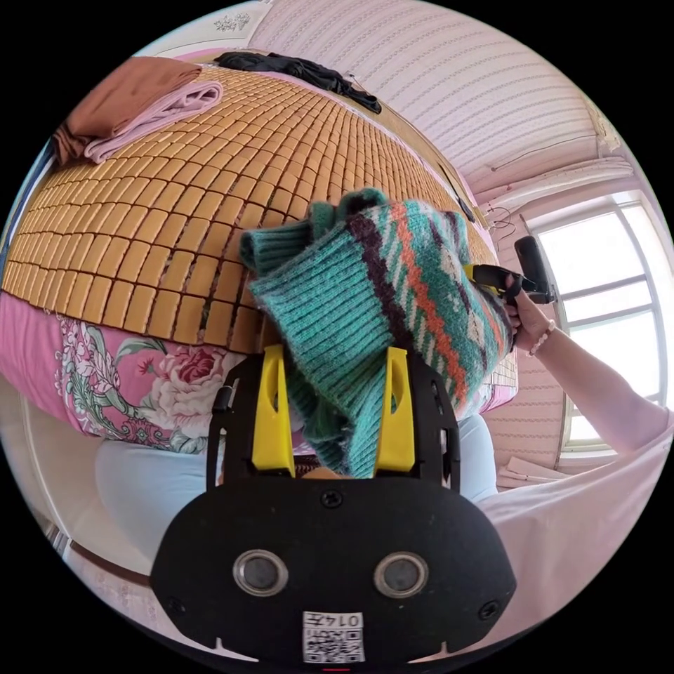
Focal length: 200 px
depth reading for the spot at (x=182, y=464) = 159 mm
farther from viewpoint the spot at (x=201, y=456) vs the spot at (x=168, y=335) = the spot at (x=201, y=456)
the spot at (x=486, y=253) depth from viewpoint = 994 mm
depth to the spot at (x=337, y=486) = 49 mm
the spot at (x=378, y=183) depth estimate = 398 mm
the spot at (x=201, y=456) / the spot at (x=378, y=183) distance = 632 mm
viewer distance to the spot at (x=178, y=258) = 154 mm
